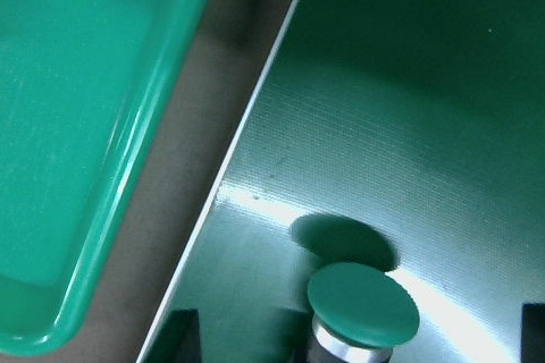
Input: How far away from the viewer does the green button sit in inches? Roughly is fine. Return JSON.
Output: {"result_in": 7}
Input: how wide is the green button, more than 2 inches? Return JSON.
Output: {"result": false}
